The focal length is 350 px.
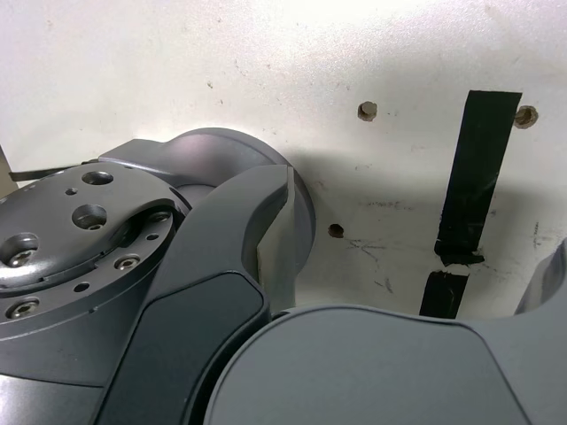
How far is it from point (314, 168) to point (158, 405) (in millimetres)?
132

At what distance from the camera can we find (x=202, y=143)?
170 mm

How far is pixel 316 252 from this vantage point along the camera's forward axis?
7.67 inches

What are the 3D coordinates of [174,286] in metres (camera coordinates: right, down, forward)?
(-0.022, 0.016, 0.073)

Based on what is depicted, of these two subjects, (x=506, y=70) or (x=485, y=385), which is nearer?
(x=485, y=385)

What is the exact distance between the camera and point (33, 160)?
232 millimetres

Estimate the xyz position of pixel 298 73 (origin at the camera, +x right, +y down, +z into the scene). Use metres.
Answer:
(0.008, -0.061, 0.151)

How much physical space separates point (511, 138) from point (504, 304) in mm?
88

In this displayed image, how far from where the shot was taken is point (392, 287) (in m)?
0.191

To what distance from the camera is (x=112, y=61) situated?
0.575 ft

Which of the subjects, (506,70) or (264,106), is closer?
(506,70)

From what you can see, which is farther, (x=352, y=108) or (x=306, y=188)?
(x=306, y=188)

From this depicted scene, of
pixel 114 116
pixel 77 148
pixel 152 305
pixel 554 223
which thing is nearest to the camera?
pixel 152 305

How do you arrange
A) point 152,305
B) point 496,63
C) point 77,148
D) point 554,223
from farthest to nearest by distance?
point 77,148 > point 554,223 > point 496,63 > point 152,305

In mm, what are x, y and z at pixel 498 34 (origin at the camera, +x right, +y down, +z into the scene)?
(78, -65, 123)

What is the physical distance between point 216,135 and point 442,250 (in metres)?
0.125

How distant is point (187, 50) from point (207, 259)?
0.123m

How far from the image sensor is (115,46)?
171mm

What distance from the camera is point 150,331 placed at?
0.065m

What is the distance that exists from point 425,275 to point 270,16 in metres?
0.146

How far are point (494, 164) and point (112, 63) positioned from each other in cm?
18.8

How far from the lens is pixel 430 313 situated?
19.2 centimetres

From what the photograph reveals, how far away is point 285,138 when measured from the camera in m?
0.167
